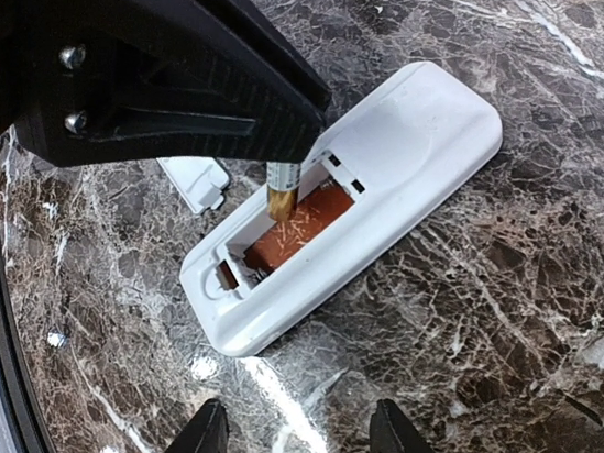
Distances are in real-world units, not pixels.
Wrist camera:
point-to-point distance the spot at (x=248, y=331)–the spot at (x=353, y=420) - 48 millimetres
estimated depth of the spot at (x=10, y=290) - 242 millimetres
the spot at (x=491, y=201)–the spot at (x=396, y=117) distance - 45 millimetres
the spot at (x=396, y=117) camera distance - 123 millimetres
